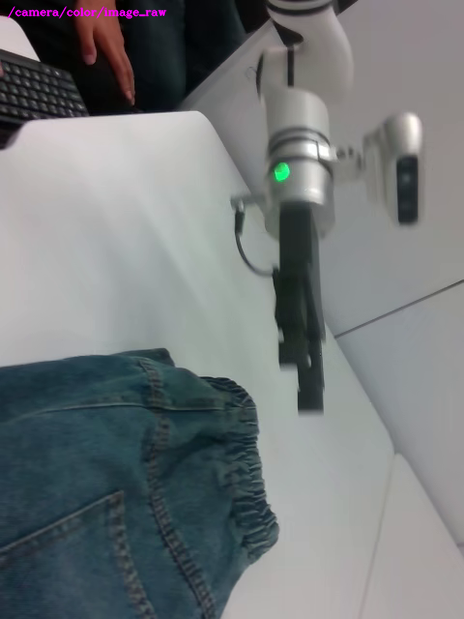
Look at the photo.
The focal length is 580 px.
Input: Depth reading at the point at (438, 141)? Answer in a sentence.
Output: From the lens, the point at (438, 141) is about 0.746m away.
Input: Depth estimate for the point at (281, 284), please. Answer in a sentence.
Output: The scene depth at the point at (281, 284) is 0.408m.
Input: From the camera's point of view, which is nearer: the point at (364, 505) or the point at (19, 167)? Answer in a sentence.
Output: Between the point at (364, 505) and the point at (19, 167), the one closer to the camera is the point at (19, 167).
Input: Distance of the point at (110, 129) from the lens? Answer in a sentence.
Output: The point at (110, 129) is at a depth of 0.633m.
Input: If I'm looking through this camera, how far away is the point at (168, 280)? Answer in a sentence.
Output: The distance from the camera to the point at (168, 280) is 0.596m.
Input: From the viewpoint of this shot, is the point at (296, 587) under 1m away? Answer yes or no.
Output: yes
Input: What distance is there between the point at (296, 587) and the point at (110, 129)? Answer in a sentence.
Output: The direct distance between the point at (296, 587) and the point at (110, 129) works out to 0.498m.
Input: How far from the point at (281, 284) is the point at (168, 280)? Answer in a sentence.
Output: A string stretched from the point at (168, 280) to the point at (281, 284) would measure 0.213m.
